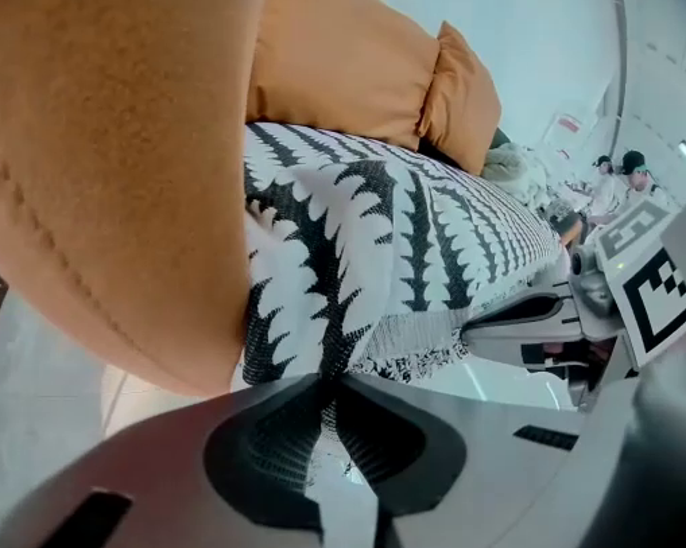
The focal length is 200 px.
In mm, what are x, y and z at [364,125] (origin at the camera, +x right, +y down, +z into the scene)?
(56, -343, 412)

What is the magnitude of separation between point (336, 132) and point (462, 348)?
0.46 m

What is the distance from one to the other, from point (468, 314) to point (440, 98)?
55.4 cm

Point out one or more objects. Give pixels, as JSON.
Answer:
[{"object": "fabric", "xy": [417, 230]}]

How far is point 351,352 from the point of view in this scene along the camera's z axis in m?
0.10

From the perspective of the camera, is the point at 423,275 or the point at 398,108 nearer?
the point at 423,275

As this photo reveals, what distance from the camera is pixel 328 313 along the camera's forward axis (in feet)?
0.34

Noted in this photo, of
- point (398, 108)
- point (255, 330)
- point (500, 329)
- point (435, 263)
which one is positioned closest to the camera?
point (255, 330)

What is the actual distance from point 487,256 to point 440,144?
477 millimetres

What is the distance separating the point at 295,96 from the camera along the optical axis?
0.31 m

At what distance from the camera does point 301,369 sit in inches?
3.86

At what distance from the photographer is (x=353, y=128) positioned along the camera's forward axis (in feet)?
1.34

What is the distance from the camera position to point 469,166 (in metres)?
0.65

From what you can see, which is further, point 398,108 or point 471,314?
point 398,108

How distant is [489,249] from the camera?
0.25 metres

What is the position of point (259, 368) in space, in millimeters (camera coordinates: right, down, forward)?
(-43, 50, 96)

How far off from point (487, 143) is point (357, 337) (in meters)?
0.90

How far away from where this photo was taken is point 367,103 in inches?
14.60
